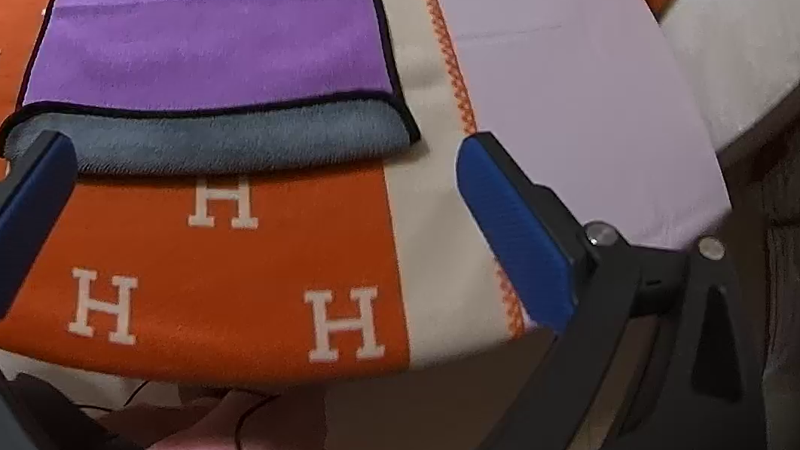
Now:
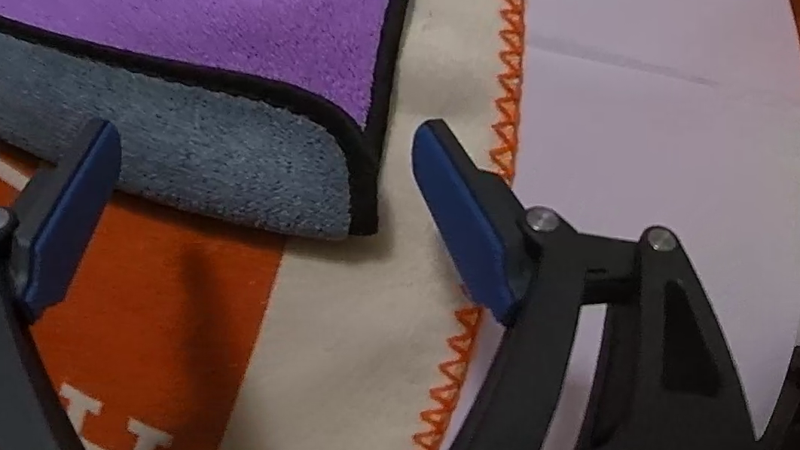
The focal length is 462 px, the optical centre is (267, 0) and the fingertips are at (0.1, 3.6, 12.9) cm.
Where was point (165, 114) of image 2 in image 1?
[305, 123]
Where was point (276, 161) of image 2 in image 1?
[366, 124]
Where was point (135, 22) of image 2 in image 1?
[264, 88]
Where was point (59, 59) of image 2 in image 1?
[230, 120]
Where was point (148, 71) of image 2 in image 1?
[285, 108]
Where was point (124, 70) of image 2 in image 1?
[272, 112]
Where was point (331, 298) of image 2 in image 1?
[413, 180]
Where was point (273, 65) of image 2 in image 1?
[343, 85]
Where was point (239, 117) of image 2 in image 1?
[340, 112]
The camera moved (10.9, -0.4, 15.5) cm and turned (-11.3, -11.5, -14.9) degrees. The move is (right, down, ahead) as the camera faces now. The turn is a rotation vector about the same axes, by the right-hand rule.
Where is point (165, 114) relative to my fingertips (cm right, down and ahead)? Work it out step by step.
Match in image 1: (305, 123)
Lens distortion: small
With the camera's turn undone = (305, 123) rotated by (11.3, 11.5, 14.9) degrees = (376, 50)
Parallax in x = 376 − 165 = 211 px
Pixels from centre = 376 − 267 = 109 px
Depth = (focal length × move right − pixels from centre × move ahead) ÷ parallax = (462 × 10.9 − 109 × 15.5) ÷ 211 = (5035.8 − 1689.5) ÷ 211 = 3346.3 ÷ 211 = 15.9 cm
Right of the camera ≈ -3.6 cm
Down from the camera ≈ 4.1 cm
From the fingertips = (right, down, depth) − fingertips = (-3.6, 4.1, 15.9) − (0.1, 3.6, 12.9) = (-3.7, 0.5, 3.0) cm
Between the fingers? no
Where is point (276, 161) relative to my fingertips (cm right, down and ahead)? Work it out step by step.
Match in image 1: (366, 124)
Lens distortion: small
With the camera's turn undone = (366, 124) rotated by (11.3, 11.5, 14.9) degrees = (437, 69)
Parallax in x = 437 − 276 = 161 px
Pixels from centre = 437 − 267 = 170 px
Depth = (focal length × move right − pixels from centre × move ahead) ÷ parallax = (462 × 10.9 − 170 × 15.5) ÷ 161 = (5035.8 − 2635) ÷ 161 = 2400.8 ÷ 161 = 14.9 cm
Right of the camera ≈ 0.3 cm
Down from the camera ≈ 5.4 cm
From the fingertips = (right, down, depth) − fingertips = (0.3, 5.4, 14.9) − (0.1, 3.6, 12.9) = (0.2, 1.8, 2.0) cm
Between the fingers? no
